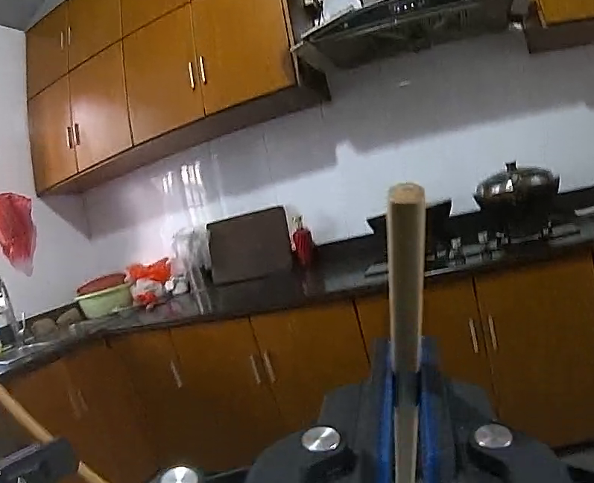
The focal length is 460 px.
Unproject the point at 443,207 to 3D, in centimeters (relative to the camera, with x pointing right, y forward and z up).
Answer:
(50.8, 154.1, 12.1)

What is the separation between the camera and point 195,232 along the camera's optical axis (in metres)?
2.209

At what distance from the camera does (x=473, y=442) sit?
0.072m

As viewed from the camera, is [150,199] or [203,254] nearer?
[203,254]

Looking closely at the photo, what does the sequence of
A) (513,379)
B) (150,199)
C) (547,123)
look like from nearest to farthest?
(513,379)
(547,123)
(150,199)

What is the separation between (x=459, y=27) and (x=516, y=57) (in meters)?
0.292

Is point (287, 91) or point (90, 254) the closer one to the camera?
point (287, 91)

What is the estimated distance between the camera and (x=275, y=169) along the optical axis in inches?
83.46

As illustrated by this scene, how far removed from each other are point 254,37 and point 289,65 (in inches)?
7.95

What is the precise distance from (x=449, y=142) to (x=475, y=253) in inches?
24.91

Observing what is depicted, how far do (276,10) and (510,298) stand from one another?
135.2cm

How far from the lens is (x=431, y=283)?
1357 millimetres

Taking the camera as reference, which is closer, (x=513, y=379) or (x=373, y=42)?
(x=513, y=379)

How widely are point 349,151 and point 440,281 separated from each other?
0.841 metres

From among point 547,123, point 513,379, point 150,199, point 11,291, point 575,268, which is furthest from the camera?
point 150,199

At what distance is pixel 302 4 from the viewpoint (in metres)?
1.811

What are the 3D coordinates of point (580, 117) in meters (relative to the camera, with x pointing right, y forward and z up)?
(1.152, 1.588, 0.527)

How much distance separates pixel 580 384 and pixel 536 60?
1.319 meters

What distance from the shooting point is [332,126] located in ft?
6.546

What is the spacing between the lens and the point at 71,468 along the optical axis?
0.189m

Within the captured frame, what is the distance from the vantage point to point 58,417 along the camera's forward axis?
1.524 metres

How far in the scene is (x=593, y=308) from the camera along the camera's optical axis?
3.857 ft

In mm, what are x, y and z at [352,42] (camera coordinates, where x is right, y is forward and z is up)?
(182, 1618, 754)
